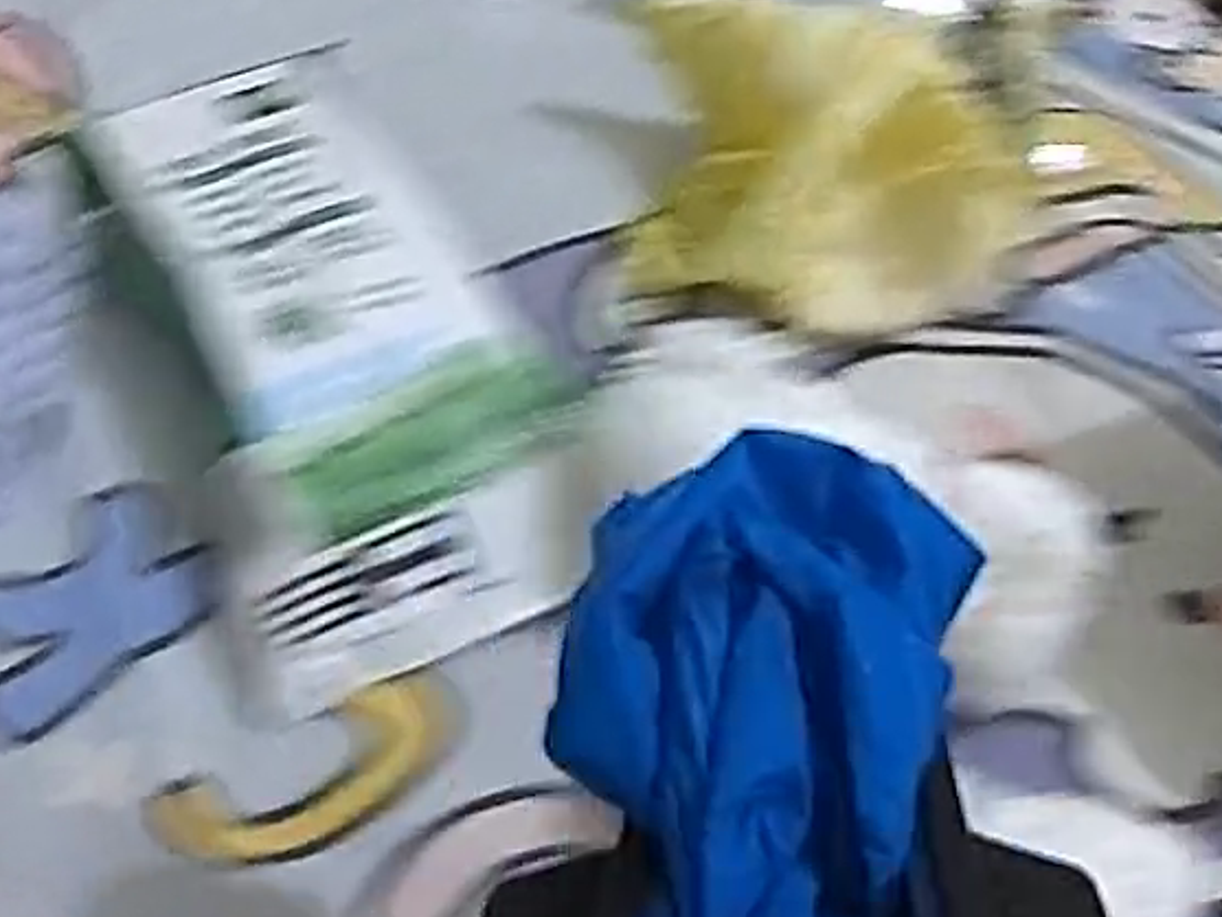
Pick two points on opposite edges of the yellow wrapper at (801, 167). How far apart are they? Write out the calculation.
Physical span ≈ 8.6 cm
Endpoints: (673, 166), (1033, 170)
Span in pixels = sqrt((1033 - 673)^2 + (170 - 166)^2) = 360 px
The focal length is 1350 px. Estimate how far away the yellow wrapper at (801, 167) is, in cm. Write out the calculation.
Depth = focal length * physical span / span in pixels = 1350 * 8.6 / 360 = 32.2 cm
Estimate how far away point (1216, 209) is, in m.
0.38
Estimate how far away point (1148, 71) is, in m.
0.43
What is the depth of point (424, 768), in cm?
21.1
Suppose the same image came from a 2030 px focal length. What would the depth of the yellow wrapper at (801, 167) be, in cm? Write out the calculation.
Depth = focal length * physical span / span in pixels = 2030 * 8.6 / 360 = 48.5 cm
